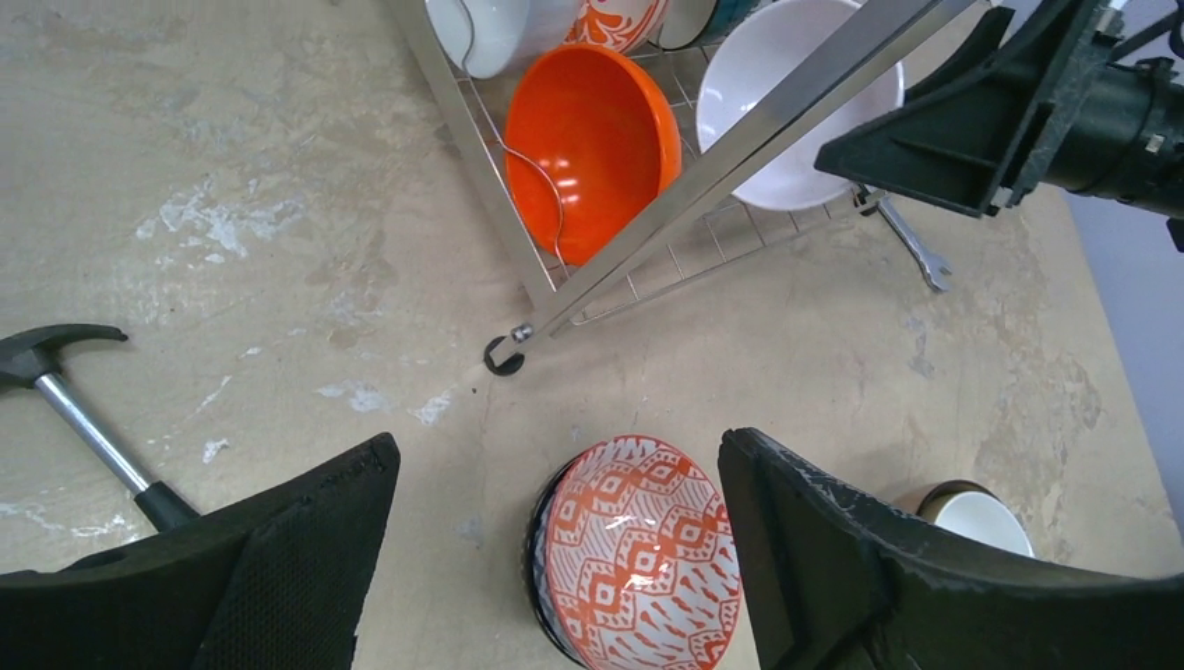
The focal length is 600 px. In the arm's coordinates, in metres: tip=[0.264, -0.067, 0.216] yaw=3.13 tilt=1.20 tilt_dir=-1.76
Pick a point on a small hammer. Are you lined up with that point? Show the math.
Small hammer: at (31, 369)
Spot straight below the gripper: (425, 495)
Gap right in the picture ≈ -0.173 m
Gap up in the picture ≈ 0.044 m
Picture right, in the arm's axes = (cos(yaw), sin(yaw)) = (cos(3.13), sin(3.13)) = (-1.000, 0.012)
Picture up, in the arm's axes = (-sin(yaw), cos(yaw)) = (-0.012, -1.000)
Move = gap right × picture right + gap up × picture up = -0.173 × (-1.000, 0.012) + 0.044 × (-0.012, -1.000) = (0.172, -0.046) m
New position = tip + move = (0.264, -0.067) + (0.172, -0.046) = (0.436, -0.113) m
Length of the move = √(0.172² + (-0.046)²) = 0.178 m
Lined up (within 0.02 m)? 0.178 ≥ 0.02, so no
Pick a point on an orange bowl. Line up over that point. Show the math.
Orange bowl: at (589, 124)
Spot straight below the gripper: (425, 495)
Gap right in the picture ≈ 0.049 m
Gap up in the picture ≈ 0.184 m
Picture right, in the arm's axes = (cos(yaw), sin(yaw)) = (cos(3.13), sin(3.13)) = (-1.000, 0.012)
Picture up, in the arm's axes = (-sin(yaw), cos(yaw)) = (-0.012, -1.000)
Move = gap right × picture right + gap up × picture up = 0.049 × (-1.000, 0.012) + 0.184 × (-0.012, -1.000) = (-0.051, -0.183) m
New position = tip + move = (0.264, -0.067) + (-0.051, -0.183) = (0.213, -0.250) m
Length of the move = √((-0.051)² + (-0.183)²) = 0.190 m
Lined up to begin with (within 0.02 m)? 0.190 ≥ 0.02, so no
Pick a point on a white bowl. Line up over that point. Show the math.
White bowl: at (494, 35)
Spot straight below the gripper: (425, 495)
Gap right in the picture ≈ -0.004 m
Gap up in the picture ≈ 0.224 m
Picture right, in the arm's axes = (cos(yaw), sin(yaw)) = (cos(3.13), sin(3.13)) = (-1.000, 0.012)
Picture up, in the arm's axes = (-sin(yaw), cos(yaw)) = (-0.012, -1.000)
Move = gap right × picture right + gap up × picture up = -0.004 × (-1.000, 0.012) + 0.224 × (-0.012, -1.000) = (0.001, -0.224) m
New position = tip + move = (0.264, -0.067) + (0.001, -0.224) = (0.265, -0.291) m
Length of the move = √(0.001² + (-0.224)²) = 0.224 m
Lined up to begin with (within 0.02 m)? 0.224 ≥ 0.02, so no
